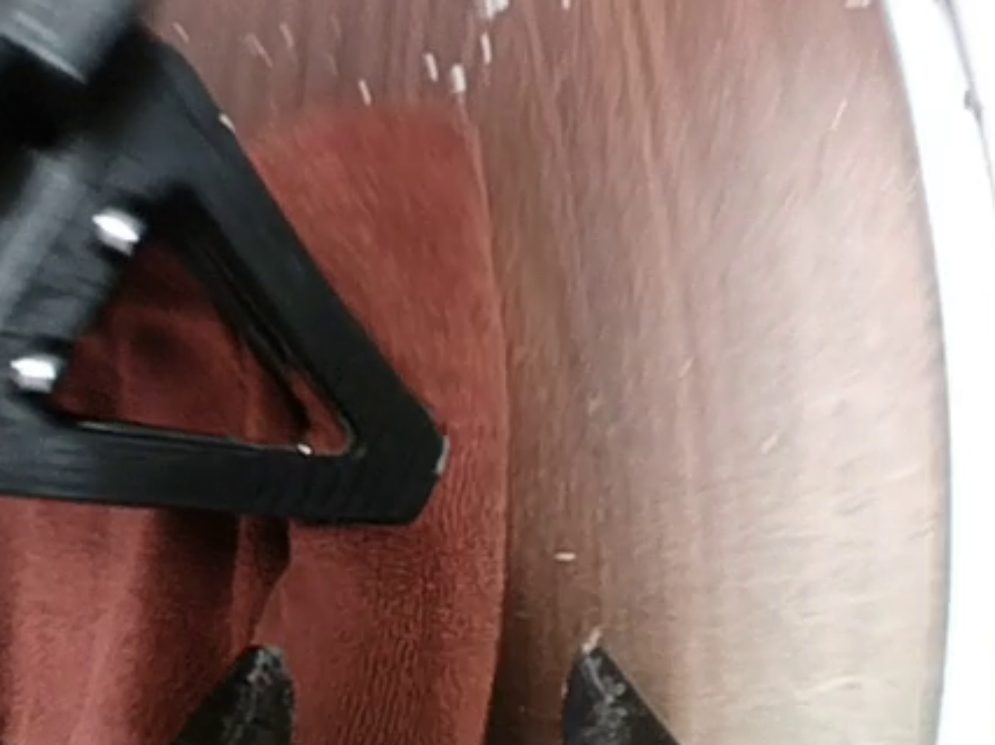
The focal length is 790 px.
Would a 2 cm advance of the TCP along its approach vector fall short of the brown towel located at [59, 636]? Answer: Yes.
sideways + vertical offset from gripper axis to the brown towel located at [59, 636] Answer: Left: 8.4 cm, then down: 5.3 cm.
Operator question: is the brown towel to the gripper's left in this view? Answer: Yes.
